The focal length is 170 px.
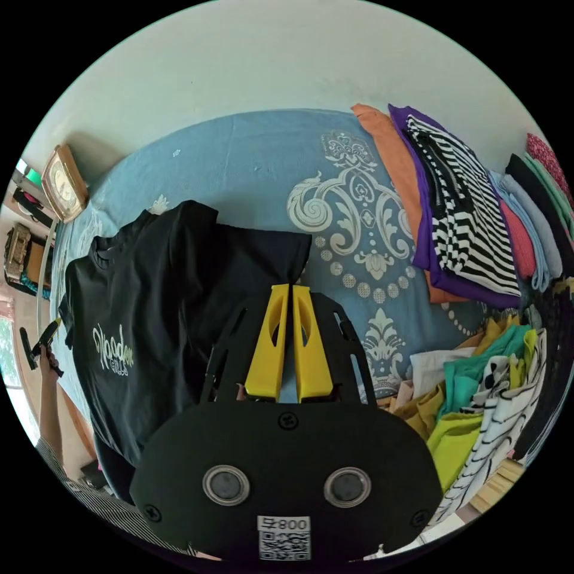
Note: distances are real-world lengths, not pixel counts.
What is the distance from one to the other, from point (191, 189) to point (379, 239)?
0.359m

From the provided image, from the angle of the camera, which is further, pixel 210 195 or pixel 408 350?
pixel 210 195

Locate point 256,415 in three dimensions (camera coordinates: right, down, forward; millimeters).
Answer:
(-11, 40, 45)

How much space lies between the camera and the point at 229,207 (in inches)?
9.94

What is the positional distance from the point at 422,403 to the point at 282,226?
31.0 centimetres

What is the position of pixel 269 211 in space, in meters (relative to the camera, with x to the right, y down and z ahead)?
(-0.031, -0.125, 0.248)

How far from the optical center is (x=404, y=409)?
15.0 cm

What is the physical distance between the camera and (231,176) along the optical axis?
0.260 meters

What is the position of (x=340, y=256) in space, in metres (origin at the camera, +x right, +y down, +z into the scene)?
(0.074, -0.049, 0.234)

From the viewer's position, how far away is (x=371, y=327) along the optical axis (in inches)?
8.58

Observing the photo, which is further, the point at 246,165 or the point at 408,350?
the point at 246,165

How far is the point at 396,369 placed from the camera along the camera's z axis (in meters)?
0.206

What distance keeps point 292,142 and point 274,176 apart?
106mm

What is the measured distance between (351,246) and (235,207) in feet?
0.648

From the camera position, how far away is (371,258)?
23.1 centimetres

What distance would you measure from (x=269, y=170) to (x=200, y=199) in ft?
0.449

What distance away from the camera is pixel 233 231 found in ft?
0.790

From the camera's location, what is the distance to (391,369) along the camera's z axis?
0.206m

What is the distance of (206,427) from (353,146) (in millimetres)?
444

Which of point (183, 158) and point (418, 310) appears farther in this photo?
point (183, 158)

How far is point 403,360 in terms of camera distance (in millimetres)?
208
